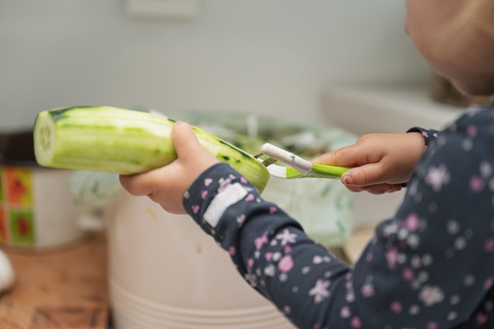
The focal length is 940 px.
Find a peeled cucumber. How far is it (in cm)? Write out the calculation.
Location: (124, 142)
Edges: (34, 131), (266, 169)
Span in pixels = sqrt((266 - 34)**2 + (169 - 131)**2) = 235 px
Actual span ~ 22.6 cm
Depth = focal length * actual span / span in pixels = 940 * 22.6 / 235 = 90.4 cm
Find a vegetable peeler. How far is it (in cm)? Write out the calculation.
Location: (295, 165)
Edges: (254, 155), (341, 175)
Span in pixels = sqrt((341 - 254)**2 + (175 - 155)**2) = 89 px
Actual span ~ 9.1 cm
Depth = focal length * actual span / span in pixels = 940 * 9.1 / 89 = 96.1 cm
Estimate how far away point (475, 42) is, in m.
0.876
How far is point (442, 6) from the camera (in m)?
0.888
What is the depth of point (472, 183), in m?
0.808
